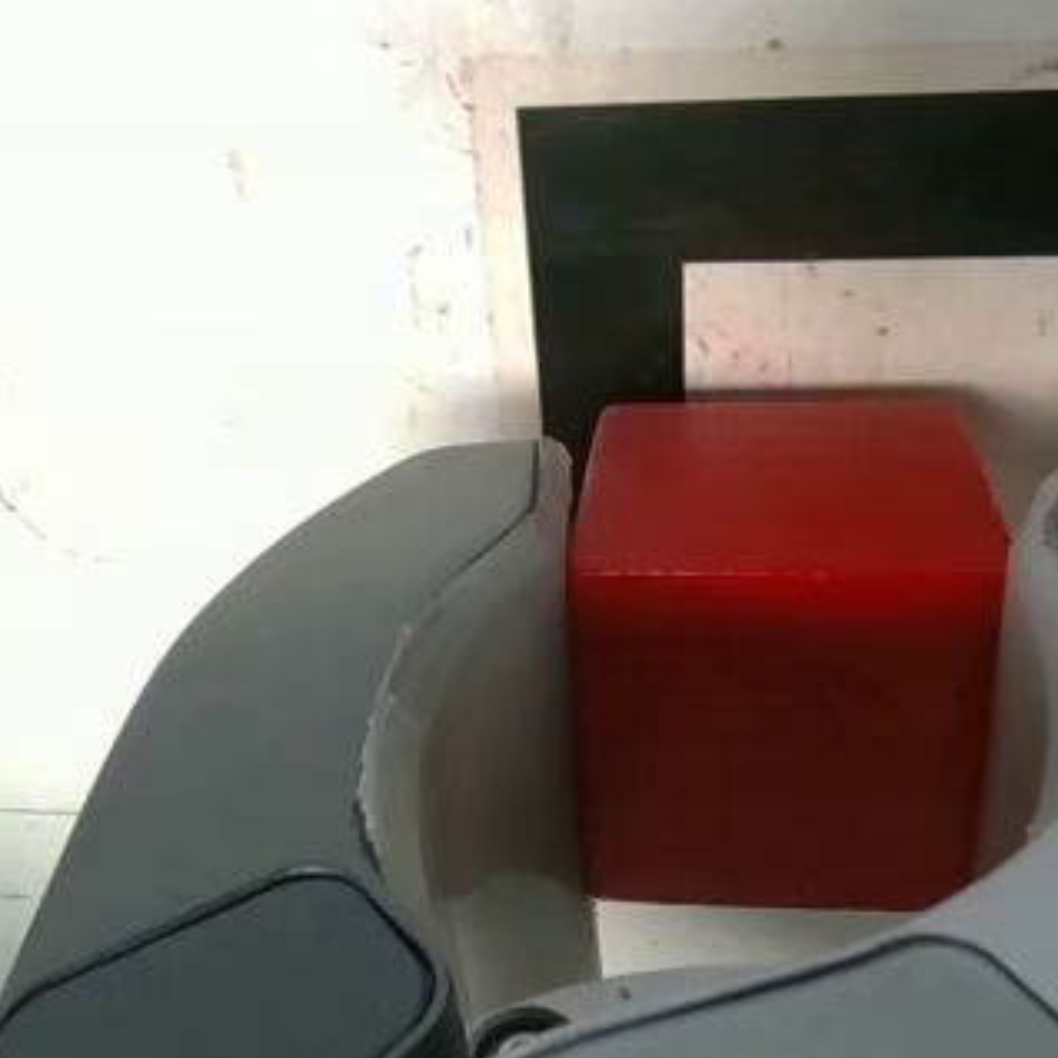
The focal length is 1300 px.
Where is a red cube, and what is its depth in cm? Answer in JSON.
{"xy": [790, 567], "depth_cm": 11.2}
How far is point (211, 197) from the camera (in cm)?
15.3
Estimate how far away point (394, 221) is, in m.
0.152
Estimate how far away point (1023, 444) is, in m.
0.160
